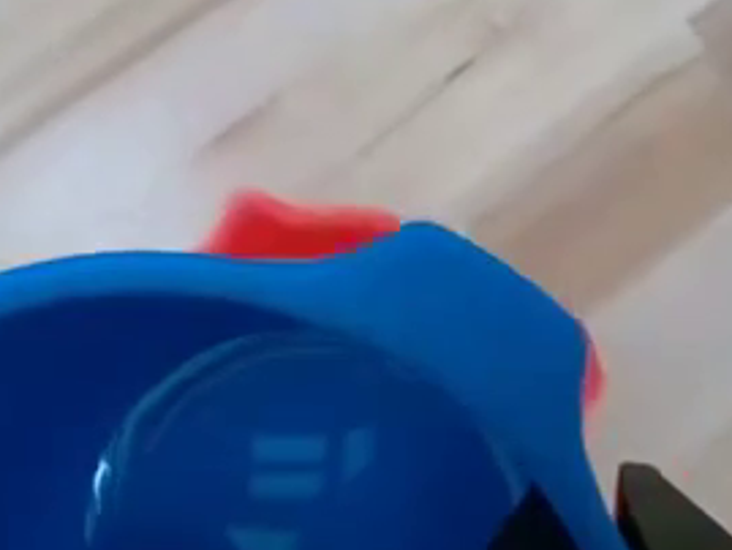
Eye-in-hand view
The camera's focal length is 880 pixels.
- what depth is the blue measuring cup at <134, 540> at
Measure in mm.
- Approx. 135 mm.
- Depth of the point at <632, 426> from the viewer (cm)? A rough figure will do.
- Approx. 21 cm.
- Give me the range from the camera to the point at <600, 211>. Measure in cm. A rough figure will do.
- Approx. 21 cm.
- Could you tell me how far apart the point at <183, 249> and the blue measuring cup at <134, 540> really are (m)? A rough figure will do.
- Approx. 0.09 m.
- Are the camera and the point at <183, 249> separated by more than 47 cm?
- Nope.
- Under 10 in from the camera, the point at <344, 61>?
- Yep.
